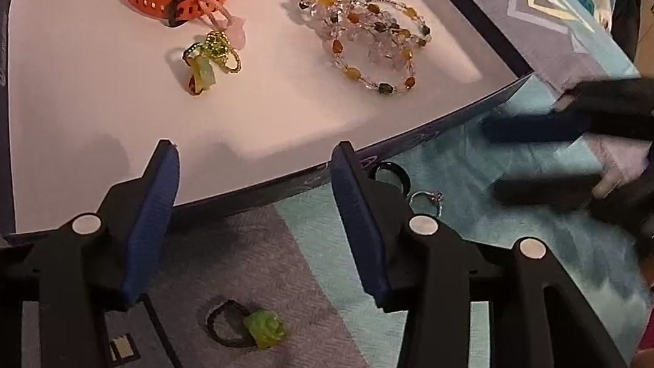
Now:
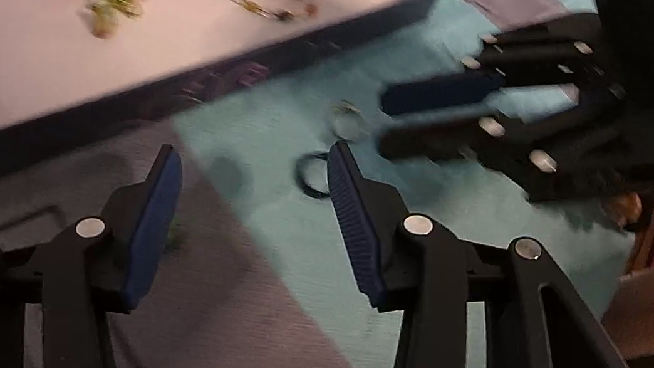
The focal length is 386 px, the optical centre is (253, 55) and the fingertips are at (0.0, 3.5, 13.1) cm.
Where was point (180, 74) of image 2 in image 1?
[303, 167]
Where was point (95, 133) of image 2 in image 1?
[198, 221]
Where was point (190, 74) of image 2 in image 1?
[315, 169]
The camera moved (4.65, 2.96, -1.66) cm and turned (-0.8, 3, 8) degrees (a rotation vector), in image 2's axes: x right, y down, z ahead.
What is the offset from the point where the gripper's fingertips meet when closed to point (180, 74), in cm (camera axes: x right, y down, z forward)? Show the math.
Same point in image 1: (303, 167)
Lens distortion: small
Without the rotation = (303, 167) rotated by (0.8, -3, -8) degrees = (297, 154)
Parallax in x = 297 - 180 = 117 px
Pixels from centre = 297 - 253 = 44 px
Depth = (focal length · move right - pixels from centre · move ahead) / parallax = (386 · 4.65 - 44 · (-1.66)) / 117 = (1794.9 - (-73.04)) / 117 = 1867.94 / 117 = 16.0 cm
Right of the camera = (x - centre x) · depth / focal length = (180 - 253) · 16.0 / 386 = -3.0 cm
Down from the camera = (y - centre y) · depth / focal length = (74 - 55) · 16.0 / 386 = 0.8 cm
From the fingertips = (right, down, depth) - fingertips = (-3.0, 0.8, 16.0) - (0.0, 3.5, 13.1) = (-3.0, -2.7, 2.9) cm
Is that point where the fingertips would close? no
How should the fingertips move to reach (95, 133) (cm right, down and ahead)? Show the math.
Same point in image 1: (198, 221)
Lens distortion: too large to triangulate
Depth ≈ 14.9 cm
Right of the camera ≈ -6.6 cm
Down from the camera ≈ 3.3 cm
From the fingertips = (right, down, depth) - fingertips = (-6.6, 3.3, 14.9) - (0.0, 3.5, 13.1) = (-6.6, -0.2, 1.8) cm
Is that point where the fingertips would close? no
